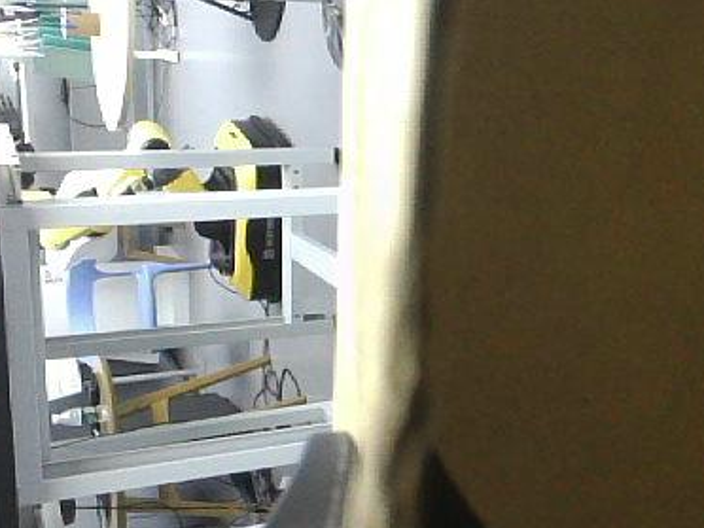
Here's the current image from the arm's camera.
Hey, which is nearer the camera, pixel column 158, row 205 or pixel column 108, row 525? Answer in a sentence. Pixel column 158, row 205 is nearer the lens.
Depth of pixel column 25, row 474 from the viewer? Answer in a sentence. It's 2.12 m away.
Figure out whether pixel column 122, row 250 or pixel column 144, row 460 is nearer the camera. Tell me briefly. Pixel column 144, row 460, it seems.
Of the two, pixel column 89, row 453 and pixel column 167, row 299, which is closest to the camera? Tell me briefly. Pixel column 89, row 453, by the look of it.
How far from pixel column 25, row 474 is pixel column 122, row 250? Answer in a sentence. It's about 3.27 m.
